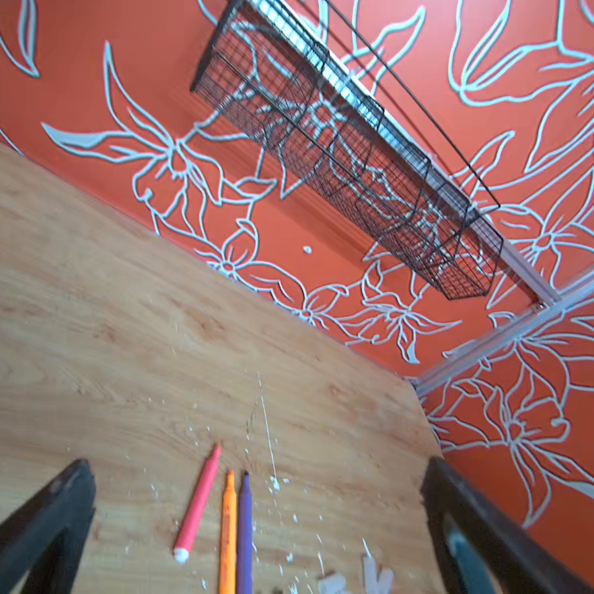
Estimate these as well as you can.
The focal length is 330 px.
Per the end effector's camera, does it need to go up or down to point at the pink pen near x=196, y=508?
down
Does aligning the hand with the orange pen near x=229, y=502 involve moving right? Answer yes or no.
no
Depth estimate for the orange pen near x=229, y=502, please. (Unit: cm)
about 38.6 centimeters
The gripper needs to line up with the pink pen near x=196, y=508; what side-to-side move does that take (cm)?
6.1 centimeters left
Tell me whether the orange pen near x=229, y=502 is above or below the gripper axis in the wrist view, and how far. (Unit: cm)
29.4 centimeters down
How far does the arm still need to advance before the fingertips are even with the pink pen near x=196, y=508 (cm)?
about 15.6 centimeters
